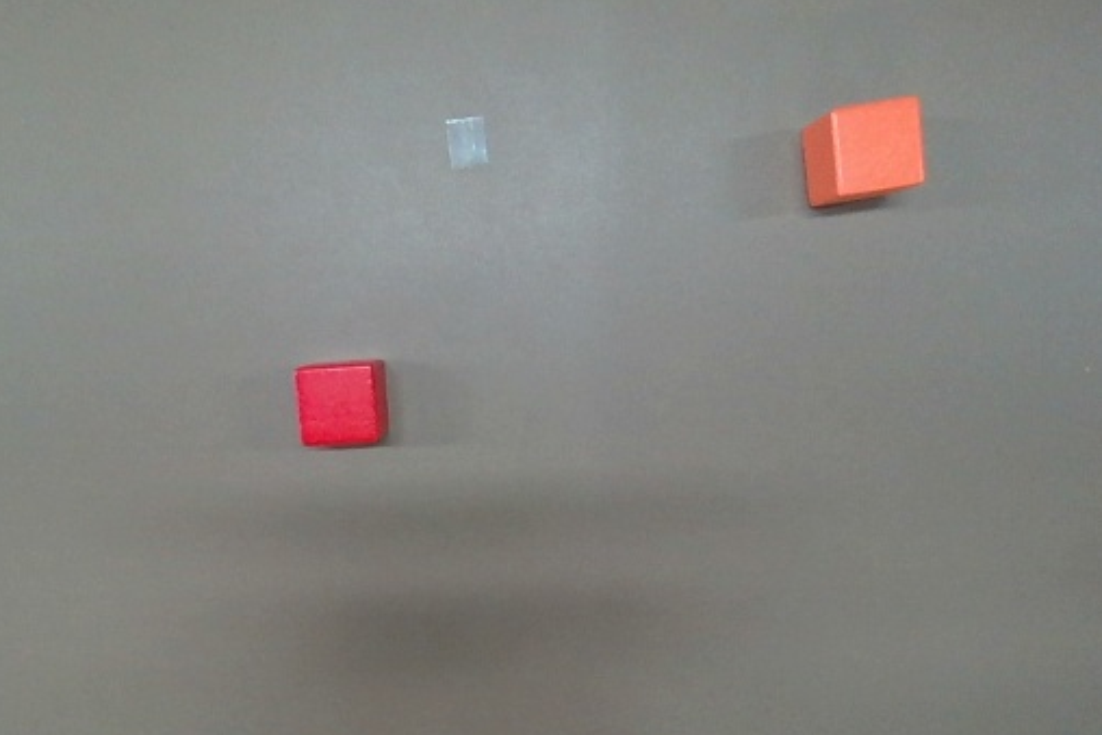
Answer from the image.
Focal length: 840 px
Input: Reading the objects left to right like words in a sentence, does the red block at <343, 410> come before or after the orange block at <864, 150>? Format: JSON
Output: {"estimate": "before"}
Input: If the image were rotated 180 degrees, which side would the red block at <343, 410> be on, right or left? Format: JSON
Output: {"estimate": "right"}
